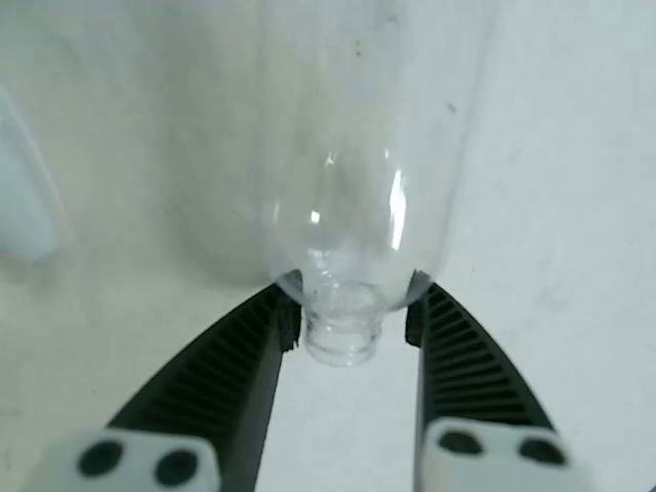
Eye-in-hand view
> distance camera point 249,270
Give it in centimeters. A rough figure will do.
About 13cm.
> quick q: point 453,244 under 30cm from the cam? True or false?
True.
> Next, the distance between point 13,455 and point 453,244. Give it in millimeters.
About 144mm.
